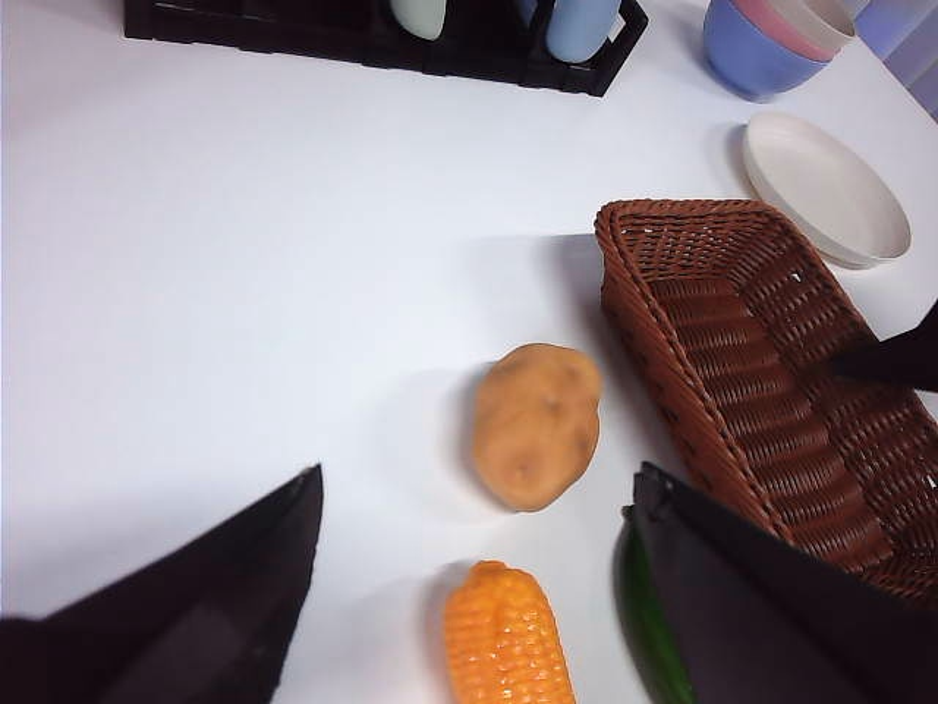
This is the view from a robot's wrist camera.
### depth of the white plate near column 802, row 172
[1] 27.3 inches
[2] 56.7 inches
[1]

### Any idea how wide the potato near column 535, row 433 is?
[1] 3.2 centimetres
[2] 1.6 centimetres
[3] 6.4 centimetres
[3]

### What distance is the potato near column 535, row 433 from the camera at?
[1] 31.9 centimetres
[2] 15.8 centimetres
[1]

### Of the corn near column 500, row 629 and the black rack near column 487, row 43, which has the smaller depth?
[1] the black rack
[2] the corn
[2]

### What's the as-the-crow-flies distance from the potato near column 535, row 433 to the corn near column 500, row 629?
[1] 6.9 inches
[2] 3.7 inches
[2]

